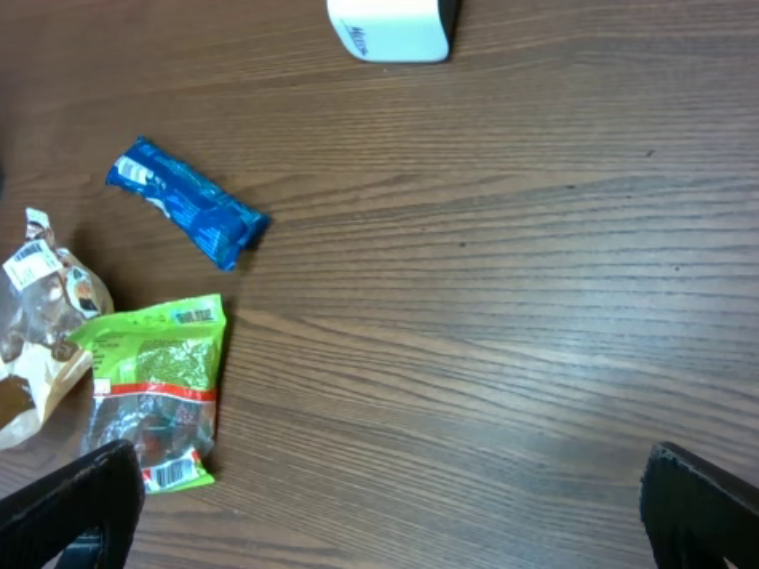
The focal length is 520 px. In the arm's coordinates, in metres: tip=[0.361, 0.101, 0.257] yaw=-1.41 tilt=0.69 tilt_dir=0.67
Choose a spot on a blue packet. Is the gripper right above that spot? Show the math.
Blue packet: pixel (221, 224)
Where the gripper would land: (541, 395)
Gap right in the picture ≈ -0.247 m
Gap up in the picture ≈ 0.132 m
Picture right, in the arm's axes = (cos(yaw), sin(yaw)) = (cos(-1.41), sin(-1.41)) = (0.160, -0.987)
Picture up, in the arm's axes = (-sin(yaw), cos(yaw)) = (0.987, 0.160)
Move = gap right × picture right + gap up × picture up = -0.247 × (0.160, -0.987) + 0.132 × (0.987, 0.160) = (0.091, 0.265) m
Target = tip + move = (0.361, 0.101) + (0.091, 0.265) = (0.452, 0.366) m
Distance to move = √(0.091² + 0.265²) = 0.280 m
Lined up (within 0.02 m)? 0.280 ≥ 0.02, so no
